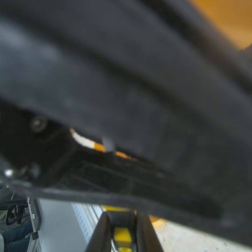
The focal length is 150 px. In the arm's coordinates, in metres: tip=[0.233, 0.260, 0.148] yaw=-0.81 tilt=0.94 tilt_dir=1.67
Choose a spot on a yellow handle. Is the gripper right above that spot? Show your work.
Yellow handle: pixel (121, 236)
Where the gripper would land: (202, 174)
Gap right in the picture ≈ 0.011 m (measured parallel to the ground, though from here the point appears left of the landing spot)
Gap up in the picture ≈ -0.006 m
Picture right, in the arm's axes = (cos(yaw), sin(yaw)) = (cos(-0.81), sin(-0.81)) = (0.689, -0.724)
Picture up, in the arm's axes = (-sin(yaw), cos(yaw)) = (0.724, 0.689)
Move = gap right × picture right + gap up × picture up = 0.011 × (0.689, -0.724) + (-0.006) × (0.724, 0.689) = (0.003, -0.012) m
Goal = tip + move = (0.233, 0.260) + (0.003, -0.012) = (0.236, 0.248) m
Length of the move = √(0.003² + (-0.012)²) = 0.012 m
Lined up (within 0.02 m)? 0.012 < 0.02, so yes
